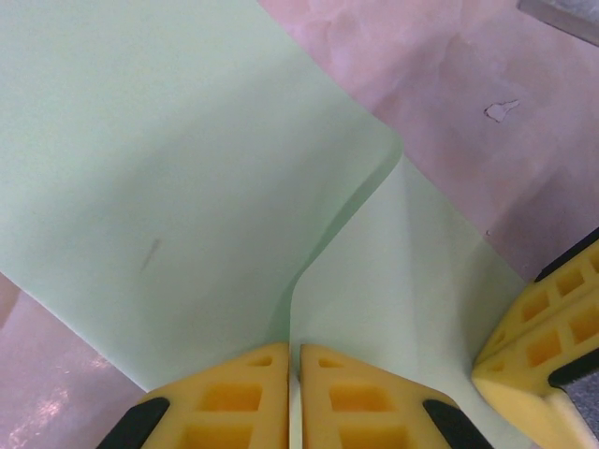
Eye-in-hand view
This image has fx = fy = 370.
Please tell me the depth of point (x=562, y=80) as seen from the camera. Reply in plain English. The depth at point (x=562, y=80) is 0.140 meters.
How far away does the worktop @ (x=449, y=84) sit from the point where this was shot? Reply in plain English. Looking through the camera, the worktop @ (x=449, y=84) is about 0.125 meters away.
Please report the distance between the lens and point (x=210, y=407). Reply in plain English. The picture puts point (x=210, y=407) at a depth of 0.071 meters.
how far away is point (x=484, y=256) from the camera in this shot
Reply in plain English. Point (x=484, y=256) lies at roughly 0.121 meters from the camera.
